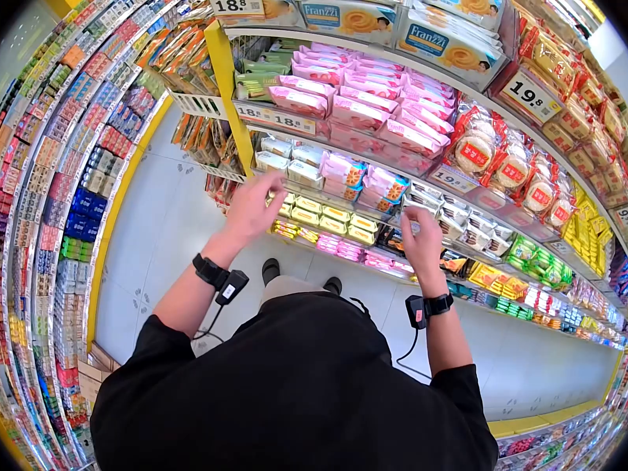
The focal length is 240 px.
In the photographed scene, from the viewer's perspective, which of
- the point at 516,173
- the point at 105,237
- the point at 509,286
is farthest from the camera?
the point at 105,237

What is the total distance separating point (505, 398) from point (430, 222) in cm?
278.8

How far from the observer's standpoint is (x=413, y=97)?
14.76 inches

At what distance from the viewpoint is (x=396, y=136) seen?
1.203 feet

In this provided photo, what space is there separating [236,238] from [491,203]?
0.536m

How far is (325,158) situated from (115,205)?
215.0cm

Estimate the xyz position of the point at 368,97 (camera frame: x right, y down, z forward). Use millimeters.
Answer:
(94, -241, 364)

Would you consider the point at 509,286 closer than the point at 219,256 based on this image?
No

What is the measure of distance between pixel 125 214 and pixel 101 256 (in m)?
0.480

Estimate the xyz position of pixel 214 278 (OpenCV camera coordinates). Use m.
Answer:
(-0.170, 0.072, 0.386)

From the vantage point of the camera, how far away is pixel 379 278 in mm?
1638

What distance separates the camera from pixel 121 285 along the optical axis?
165.0 cm

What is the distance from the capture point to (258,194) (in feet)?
1.311

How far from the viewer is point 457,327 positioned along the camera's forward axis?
1.310ft

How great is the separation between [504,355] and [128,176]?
12.644 ft

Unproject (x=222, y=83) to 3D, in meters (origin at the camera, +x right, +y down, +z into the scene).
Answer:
(-0.182, -0.307, 0.391)

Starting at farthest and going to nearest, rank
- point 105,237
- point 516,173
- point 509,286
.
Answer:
1. point 105,237
2. point 509,286
3. point 516,173

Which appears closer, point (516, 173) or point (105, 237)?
point (516, 173)

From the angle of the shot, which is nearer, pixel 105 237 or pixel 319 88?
pixel 319 88

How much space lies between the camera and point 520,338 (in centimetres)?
143.6

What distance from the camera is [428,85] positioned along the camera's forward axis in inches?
15.43

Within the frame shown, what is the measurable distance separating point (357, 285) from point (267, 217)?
128.9 cm

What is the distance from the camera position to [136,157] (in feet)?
5.625
